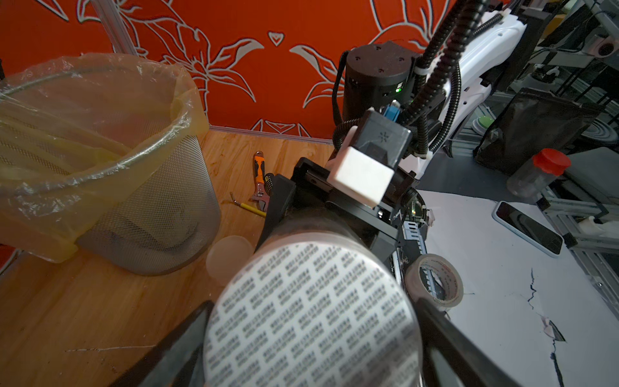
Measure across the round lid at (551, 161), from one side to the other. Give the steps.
Physical size: about 6.6 cm
Edges: (545, 172), (558, 150)
Apparent size = sqrt((558 - 545)^2 + (172 - 150)^2) = 26 px
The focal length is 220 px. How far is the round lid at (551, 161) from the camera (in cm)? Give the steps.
Distance = focal length * physical size / apparent size = 220 * 6.6 / 26 = 55.8 cm
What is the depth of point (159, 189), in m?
0.312
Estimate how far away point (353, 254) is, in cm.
7.4
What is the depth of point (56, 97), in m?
0.334
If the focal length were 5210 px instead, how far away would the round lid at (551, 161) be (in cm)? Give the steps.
Distance = focal length * physical size / apparent size = 5210 * 6.6 / 26 = 1322.5 cm
